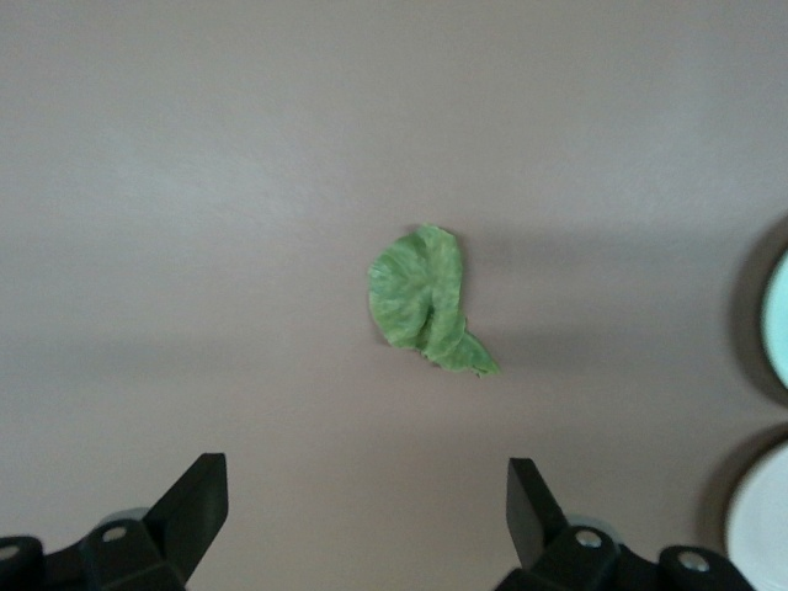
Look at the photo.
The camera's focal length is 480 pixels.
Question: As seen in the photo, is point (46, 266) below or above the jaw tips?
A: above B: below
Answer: A

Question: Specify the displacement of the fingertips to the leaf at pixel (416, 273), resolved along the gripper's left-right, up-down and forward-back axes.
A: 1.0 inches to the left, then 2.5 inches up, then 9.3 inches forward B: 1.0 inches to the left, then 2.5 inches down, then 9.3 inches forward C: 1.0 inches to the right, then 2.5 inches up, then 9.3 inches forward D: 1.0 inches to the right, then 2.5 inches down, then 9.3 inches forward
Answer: C

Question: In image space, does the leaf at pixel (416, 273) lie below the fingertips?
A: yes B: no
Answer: B

